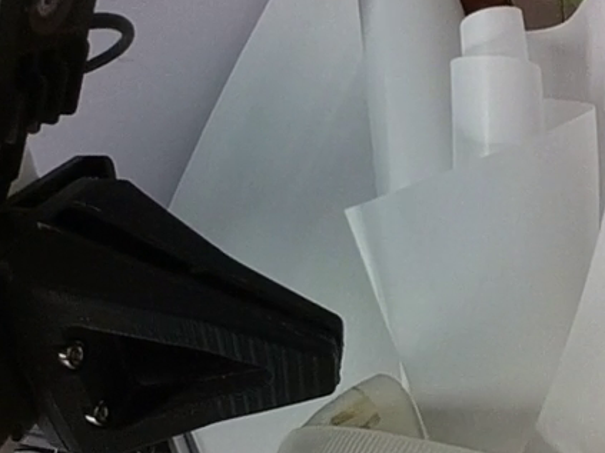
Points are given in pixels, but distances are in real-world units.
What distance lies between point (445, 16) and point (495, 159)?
0.057 meters

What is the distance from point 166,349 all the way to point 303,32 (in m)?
0.340

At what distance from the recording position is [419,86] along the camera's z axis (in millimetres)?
115

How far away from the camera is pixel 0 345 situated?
104mm

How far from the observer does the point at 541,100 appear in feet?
0.274

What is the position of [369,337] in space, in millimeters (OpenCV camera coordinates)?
(32, 53, 228)

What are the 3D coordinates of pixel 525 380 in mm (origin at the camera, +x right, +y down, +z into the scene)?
(43, 30, 85)

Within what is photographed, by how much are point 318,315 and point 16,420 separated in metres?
0.089

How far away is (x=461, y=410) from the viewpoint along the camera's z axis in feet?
0.287

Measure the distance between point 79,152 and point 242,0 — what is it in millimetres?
251

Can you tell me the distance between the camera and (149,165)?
0.546m

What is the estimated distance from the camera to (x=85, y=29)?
0.107m

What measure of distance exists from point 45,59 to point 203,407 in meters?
0.093

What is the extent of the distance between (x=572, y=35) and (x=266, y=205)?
0.271m

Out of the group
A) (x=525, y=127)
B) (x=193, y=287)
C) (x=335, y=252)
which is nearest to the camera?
(x=525, y=127)

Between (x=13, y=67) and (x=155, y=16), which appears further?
(x=155, y=16)

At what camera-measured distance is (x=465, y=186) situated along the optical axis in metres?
0.082

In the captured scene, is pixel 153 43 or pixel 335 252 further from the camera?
pixel 153 43

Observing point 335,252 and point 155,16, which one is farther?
point 155,16

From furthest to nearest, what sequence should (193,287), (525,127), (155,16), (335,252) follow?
1. (155,16)
2. (335,252)
3. (193,287)
4. (525,127)

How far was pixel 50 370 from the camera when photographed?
0.109 m

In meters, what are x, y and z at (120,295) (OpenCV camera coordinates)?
(-0.040, 0.015, 0.103)

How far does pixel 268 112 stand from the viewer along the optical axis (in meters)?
0.405
